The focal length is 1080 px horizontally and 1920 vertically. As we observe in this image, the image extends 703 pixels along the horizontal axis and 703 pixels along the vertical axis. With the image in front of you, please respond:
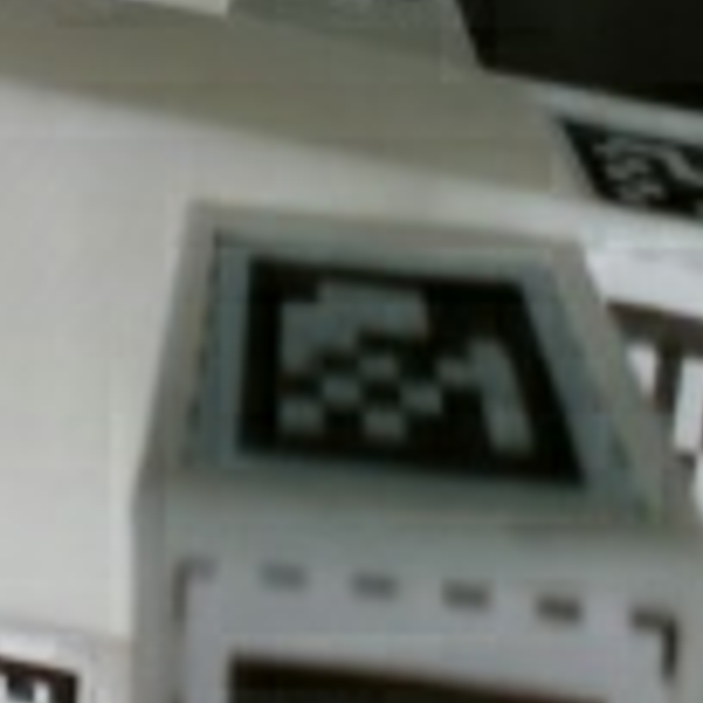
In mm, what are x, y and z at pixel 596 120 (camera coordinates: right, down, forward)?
(27, -14, 120)

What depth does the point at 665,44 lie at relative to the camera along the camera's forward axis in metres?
0.199

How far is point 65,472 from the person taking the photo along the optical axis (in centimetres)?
10.3

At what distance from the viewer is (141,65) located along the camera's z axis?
0.344 feet

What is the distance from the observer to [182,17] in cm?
11.8

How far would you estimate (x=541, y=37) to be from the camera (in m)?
0.198

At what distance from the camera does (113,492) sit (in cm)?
10.3

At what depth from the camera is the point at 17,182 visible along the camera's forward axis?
0.320 ft

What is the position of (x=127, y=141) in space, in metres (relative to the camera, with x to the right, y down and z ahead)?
(-0.020, -0.011, 0.097)

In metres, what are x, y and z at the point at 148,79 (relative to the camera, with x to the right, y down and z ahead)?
(-0.020, -0.015, 0.103)

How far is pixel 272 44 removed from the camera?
11.7 cm

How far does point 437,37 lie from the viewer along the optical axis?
14.1 cm
